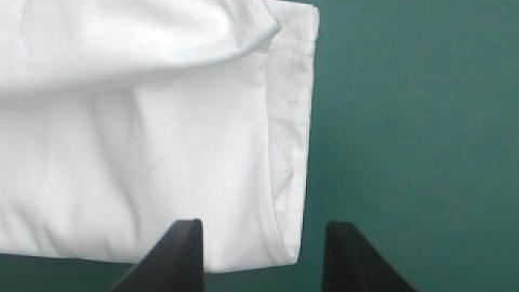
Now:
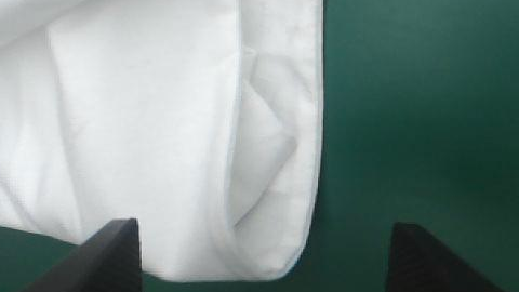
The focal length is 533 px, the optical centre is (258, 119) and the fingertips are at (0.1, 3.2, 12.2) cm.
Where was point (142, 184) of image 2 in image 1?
[199, 202]
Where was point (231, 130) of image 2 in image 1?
[269, 165]
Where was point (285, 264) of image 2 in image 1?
[295, 255]
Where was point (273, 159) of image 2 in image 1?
[279, 187]
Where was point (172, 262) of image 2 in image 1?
[223, 257]
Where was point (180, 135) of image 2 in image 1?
[228, 168]
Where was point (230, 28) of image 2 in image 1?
[261, 98]
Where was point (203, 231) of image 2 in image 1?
[255, 231]
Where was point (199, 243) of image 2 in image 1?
[250, 240]
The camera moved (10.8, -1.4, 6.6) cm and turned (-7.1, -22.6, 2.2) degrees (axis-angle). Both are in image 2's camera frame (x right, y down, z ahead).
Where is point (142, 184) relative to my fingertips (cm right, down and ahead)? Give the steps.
Match in image 1: (199, 202)
Lens distortion: small
Corrected for the turn = (199, 202) rotated by (7.1, 22.6, -2.2) degrees = (415, 134)
Shift in x = 415 - 142 = 273 px
Pixels from centre = 415 - 258 = 157 px
Depth = (focal length * move right - pixels from centre * move ahead) / shift = (533 * 10.8 - 157 * 6.6) / 273 = (5756.4 - 1036.2) / 273 = 4720.2 / 273 = 17.3 cm
Right of the camera = (x - centre x) * depth / focal length = (142 - 258) * 17.3 / 533 = -3.8 cm
Down from the camera = (y - centre y) * depth / focal length = (184 - 119) * 17.3 / 533 = 2.1 cm
From the fingertips = (right, down, depth) - fingertips = (-3.8, 2.1, 17.3) - (0.1, 3.2, 12.2) = (-3.9, -1.1, 5.1) cm
Between the fingers? no
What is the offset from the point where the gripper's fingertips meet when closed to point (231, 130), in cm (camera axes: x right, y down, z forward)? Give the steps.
Match in image 1: (269, 165)
Lens distortion: small
Corrected for the turn = (269, 165) rotated by (7.1, 22.6, -2.2) degrees = (493, 94)
Shift in x = 493 - 231 = 262 px
Pixels from centre = 493 - 258 = 235 px
Depth = (focal length * move right - pixels from centre * move ahead) / shift = (533 * 10.8 - 235 * 6.6) / 262 = (5756.4 - 1551) / 262 = 4205.4 / 262 = 16.1 cm
Right of the camera = (x - centre x) * depth / focal length = (231 - 258) * 16.1 / 533 = -0.8 cm
Down from the camera = (y - centre y) * depth / focal length = (130 - 119) * 16.1 / 533 = 0.3 cm
From the fingertips = (right, down, depth) - fingertips = (-0.8, 0.3, 16.1) - (0.1, 3.2, 12.2) = (-0.9, -2.9, 3.9) cm
Between the fingers? no
